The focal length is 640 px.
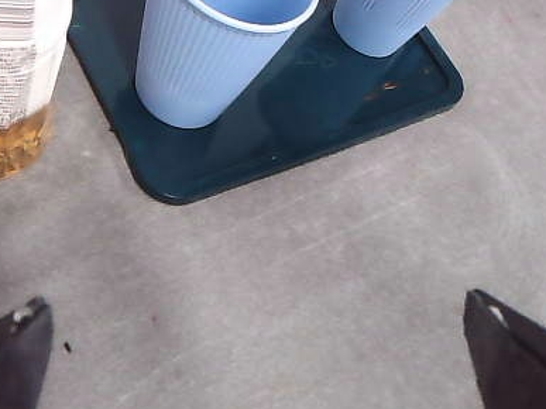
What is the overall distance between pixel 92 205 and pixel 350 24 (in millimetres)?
223

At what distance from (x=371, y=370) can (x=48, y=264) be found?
0.18 m

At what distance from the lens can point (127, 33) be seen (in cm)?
38.5

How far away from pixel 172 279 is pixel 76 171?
7.8cm

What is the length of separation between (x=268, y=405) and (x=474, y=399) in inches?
4.94

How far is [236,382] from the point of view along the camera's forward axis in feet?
1.07

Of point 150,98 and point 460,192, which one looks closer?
point 150,98

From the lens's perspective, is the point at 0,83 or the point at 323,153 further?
the point at 323,153

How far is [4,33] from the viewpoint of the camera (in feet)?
0.74

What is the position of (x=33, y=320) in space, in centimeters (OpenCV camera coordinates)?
(-4.2, 2.0, 11.4)

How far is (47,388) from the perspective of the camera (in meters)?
0.29

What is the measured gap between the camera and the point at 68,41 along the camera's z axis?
0.37 m

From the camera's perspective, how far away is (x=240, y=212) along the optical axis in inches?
14.53

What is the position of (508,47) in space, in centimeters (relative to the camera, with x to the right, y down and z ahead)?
(19.6, -13.1, 53.1)

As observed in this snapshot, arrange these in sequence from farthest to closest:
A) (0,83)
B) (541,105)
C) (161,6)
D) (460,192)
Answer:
1. (541,105)
2. (460,192)
3. (161,6)
4. (0,83)

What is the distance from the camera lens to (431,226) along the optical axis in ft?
1.37

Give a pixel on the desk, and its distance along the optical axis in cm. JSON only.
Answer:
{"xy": [294, 285], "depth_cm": 36.2}

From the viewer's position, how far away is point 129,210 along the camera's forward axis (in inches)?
13.52
